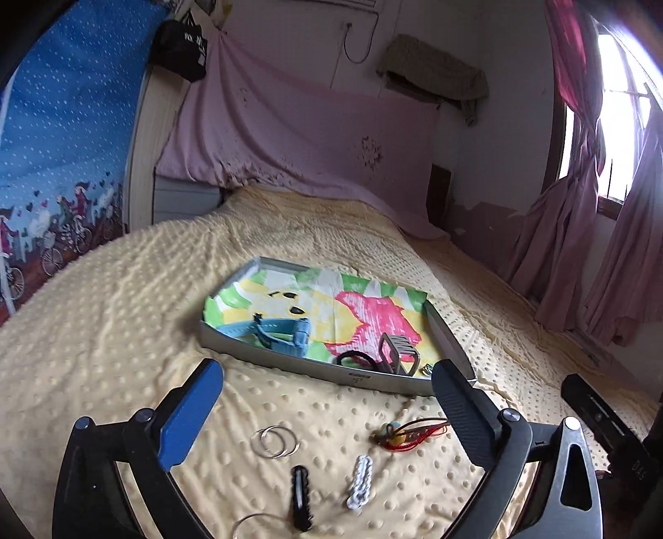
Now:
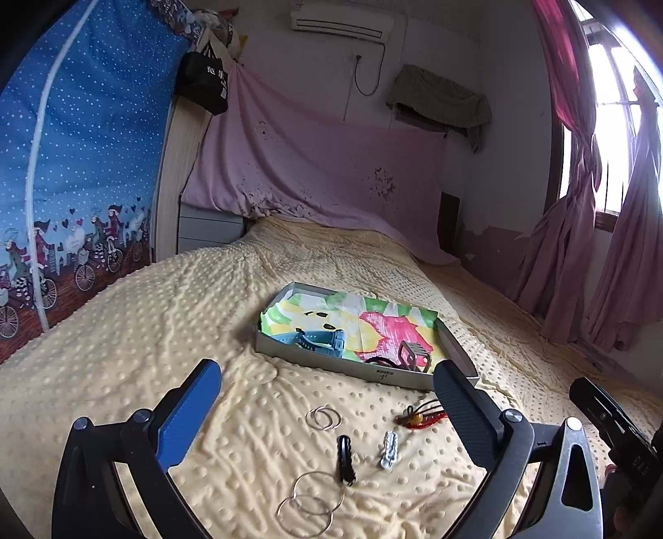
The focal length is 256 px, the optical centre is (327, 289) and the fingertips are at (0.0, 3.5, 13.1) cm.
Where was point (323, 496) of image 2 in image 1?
out of view
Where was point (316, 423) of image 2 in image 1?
[264, 448]
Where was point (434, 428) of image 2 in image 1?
[420, 449]
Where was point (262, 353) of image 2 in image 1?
[209, 348]
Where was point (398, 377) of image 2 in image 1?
[376, 381]
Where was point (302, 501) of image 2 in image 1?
out of view
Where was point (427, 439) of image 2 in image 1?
[409, 466]
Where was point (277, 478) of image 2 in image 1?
[212, 521]
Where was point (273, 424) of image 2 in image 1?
[209, 449]
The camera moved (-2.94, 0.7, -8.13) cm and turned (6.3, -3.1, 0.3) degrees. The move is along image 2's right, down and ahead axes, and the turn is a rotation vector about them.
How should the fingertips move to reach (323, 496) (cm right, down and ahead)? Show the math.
Match in image 1: out of view, so can't triangulate
Depth by eye: about 16.9 cm
Right of the camera: about -0.3 cm
Down from the camera: about 18.1 cm
From the fingertips = (right, down, depth) - fingertips = (-0.3, 18.1, 16.9) - (0.0, 3.5, 13.1) = (-0.3, 14.6, 3.8) cm
Would the fingertips close on that exact spot? no
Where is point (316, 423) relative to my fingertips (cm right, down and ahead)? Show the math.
Match in image 1: (264, 448)
Lens distortion: too large to triangulate
Depth by eye: about 24.1 cm
Right of the camera: about -1.2 cm
Down from the camera: about 14.0 cm
From the fingertips = (right, down, depth) - fingertips = (-1.2, 14.0, 24.1) - (0.0, 3.5, 13.1) = (-1.2, 10.5, 11.0) cm
Would the fingertips close on that exact spot? no
